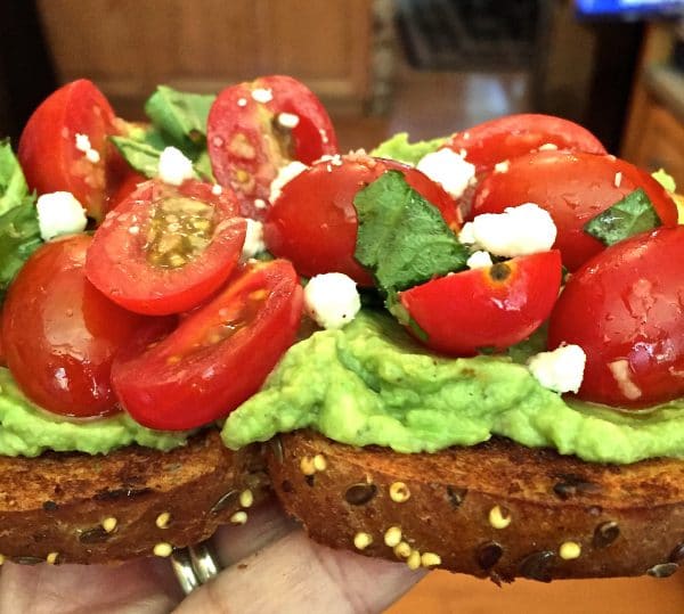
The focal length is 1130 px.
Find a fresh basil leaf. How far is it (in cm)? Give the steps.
Location: (402, 236)
Edges: (366, 187), (434, 276)
Span in the image = √((434 - 366)² + (276 - 187)²) = 112 px
Physical span ≈ 1.5 cm
Depth = focal length · physical span / span in the image = 1130 · 1.5 / 112 = 15.1 cm
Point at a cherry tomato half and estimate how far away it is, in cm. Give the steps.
Location: (571, 195)
Edges: (478, 188), (674, 204)
Span in the image = √((674 - 478)² + (204 - 188)²) = 197 px
Physical span ≈ 2.8 cm
Depth = focal length · physical span / span in the image = 1130 · 2.8 / 197 = 16.1 cm
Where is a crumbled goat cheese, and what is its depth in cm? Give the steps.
Location: (512, 231)
Edges: (459, 235), (555, 228)
Span in the image = √((555 - 459)² + (235 - 228)²) = 96 px
Physical span ≈ 1.3 cm
Depth = focal length · physical span / span in the image = 1130 · 1.3 / 96 = 15.3 cm
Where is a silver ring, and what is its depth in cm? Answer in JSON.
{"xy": [194, 565], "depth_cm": 18.0}
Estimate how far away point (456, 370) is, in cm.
14.3
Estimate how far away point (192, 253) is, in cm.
15.3
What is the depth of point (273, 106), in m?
0.181
